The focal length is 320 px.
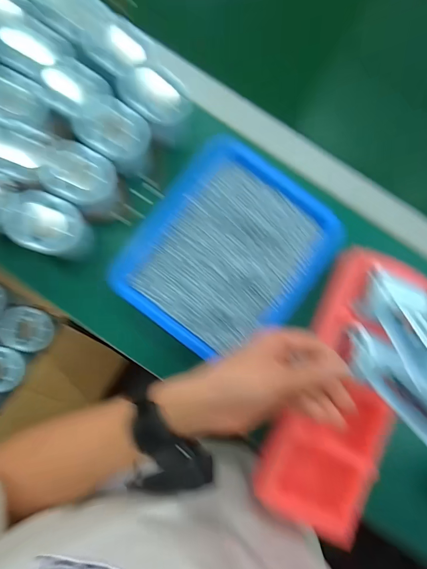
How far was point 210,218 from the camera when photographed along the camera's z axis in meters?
0.37

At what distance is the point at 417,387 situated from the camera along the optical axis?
0.26 meters

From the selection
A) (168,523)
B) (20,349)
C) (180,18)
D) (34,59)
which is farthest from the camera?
(180,18)

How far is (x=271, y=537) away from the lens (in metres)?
0.32

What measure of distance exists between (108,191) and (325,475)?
36.2 centimetres

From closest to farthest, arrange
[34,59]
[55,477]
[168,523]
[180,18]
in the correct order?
1. [168,523]
2. [55,477]
3. [34,59]
4. [180,18]

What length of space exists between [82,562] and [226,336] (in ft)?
0.71

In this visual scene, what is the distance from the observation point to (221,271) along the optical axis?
0.37 meters

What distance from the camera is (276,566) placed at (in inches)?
10.88

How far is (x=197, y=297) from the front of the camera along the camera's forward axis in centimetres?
36.0

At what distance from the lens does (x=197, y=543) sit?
23.7 cm

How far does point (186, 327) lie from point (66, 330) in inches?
7.95

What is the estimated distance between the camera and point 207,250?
36.8cm

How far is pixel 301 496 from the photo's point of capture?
1.009 feet

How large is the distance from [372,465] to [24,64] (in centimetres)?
53.8

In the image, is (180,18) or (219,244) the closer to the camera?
(219,244)

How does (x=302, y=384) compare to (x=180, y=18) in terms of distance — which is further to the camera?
(x=180, y=18)

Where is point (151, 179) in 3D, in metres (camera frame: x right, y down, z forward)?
(-0.075, -0.126, 0.383)

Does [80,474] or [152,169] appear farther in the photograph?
[152,169]

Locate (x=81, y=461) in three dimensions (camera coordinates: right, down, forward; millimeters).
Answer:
(-131, 177, 317)

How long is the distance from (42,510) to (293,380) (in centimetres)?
24.7

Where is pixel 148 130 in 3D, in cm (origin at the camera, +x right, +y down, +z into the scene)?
(-6.9, -16.3, 33.7)

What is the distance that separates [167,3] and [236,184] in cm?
51.3
